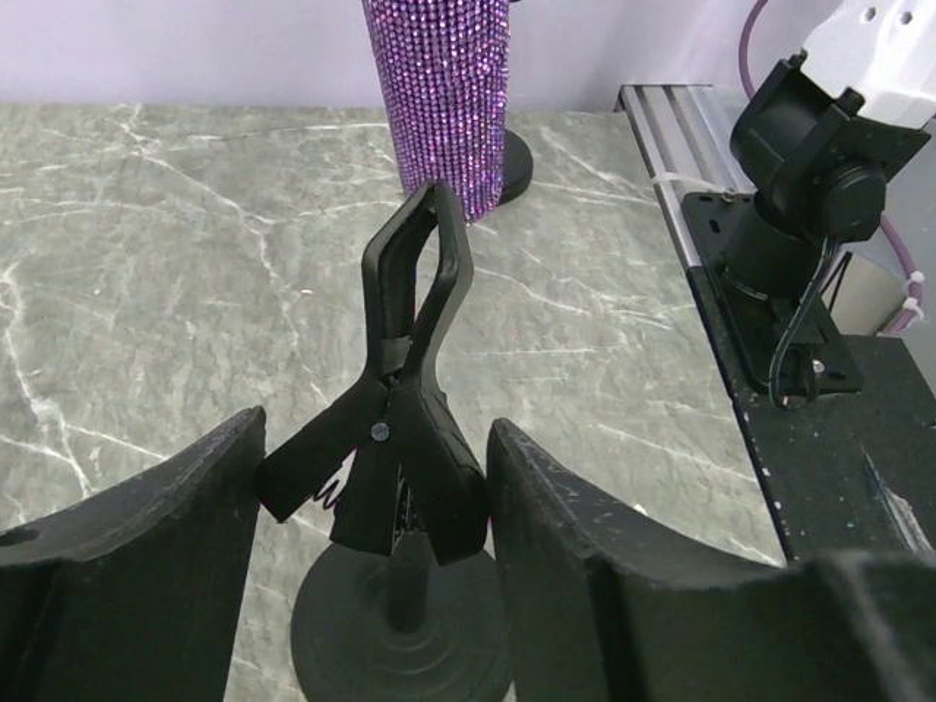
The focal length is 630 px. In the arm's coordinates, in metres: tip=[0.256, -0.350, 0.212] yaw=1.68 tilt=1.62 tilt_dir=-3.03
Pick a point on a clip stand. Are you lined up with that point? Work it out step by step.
Clip stand: at (398, 636)
Spot straight below the gripper: (377, 429)
Gap right in the picture ≈ -0.003 m
Gap up in the picture ≈ 0.010 m (measured in the arm's xy plane; from this camera angle, the point appears below the landing spot)
Picture right, in the arm's axes = (cos(yaw), sin(yaw)) = (cos(1.68), sin(1.68)) = (-0.109, 0.994)
Picture up, in the arm's axes = (-sin(yaw), cos(yaw)) = (-0.994, -0.109)
Move = gap right × picture right + gap up × picture up = -0.003 × (-0.109, 0.994) + 0.010 × (-0.994, -0.109) = (-0.010, -0.004) m
New position = tip + move = (0.256, -0.350) + (-0.010, -0.004) = (0.246, -0.354) m
Distance to move = √((-0.010)² + (-0.004)²) = 0.011 m
Lined up (within 0.02 m)? 0.011 < 0.02, so yes
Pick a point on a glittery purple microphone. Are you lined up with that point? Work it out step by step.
Glittery purple microphone: at (438, 37)
Spot straight below the gripper: (377, 429)
Gap right in the picture ≈ 0.016 m
Gap up in the picture ≈ 0.084 m
Picture right, in the arm's axes = (cos(yaw), sin(yaw)) = (cos(1.68), sin(1.68)) = (-0.109, 0.994)
Picture up, in the arm's axes = (-sin(yaw), cos(yaw)) = (-0.994, -0.109)
Move = gap right × picture right + gap up × picture up = 0.016 × (-0.109, 0.994) + 0.084 × (-0.994, -0.109) = (-0.085, 0.007) m
New position = tip + move = (0.256, -0.350) + (-0.085, 0.007) = (0.171, -0.343) m
Distance to move = √((-0.085)² + 0.007²) = 0.085 m
Lined up (within 0.02 m)? 0.085 ≥ 0.02, so no
